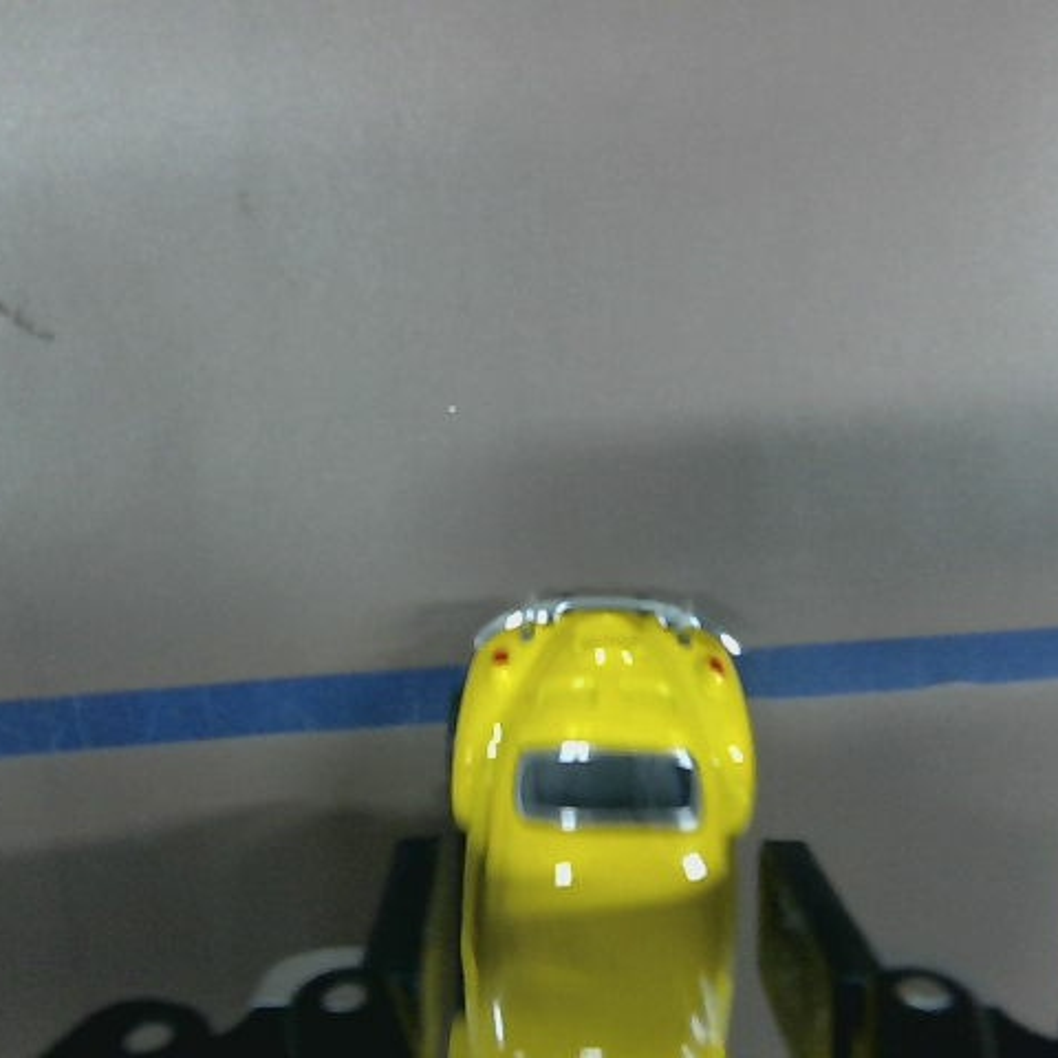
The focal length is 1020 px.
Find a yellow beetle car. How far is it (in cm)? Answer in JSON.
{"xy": [605, 739], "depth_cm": 15.2}
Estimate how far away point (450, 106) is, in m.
0.164
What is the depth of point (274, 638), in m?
0.176
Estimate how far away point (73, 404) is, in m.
0.167
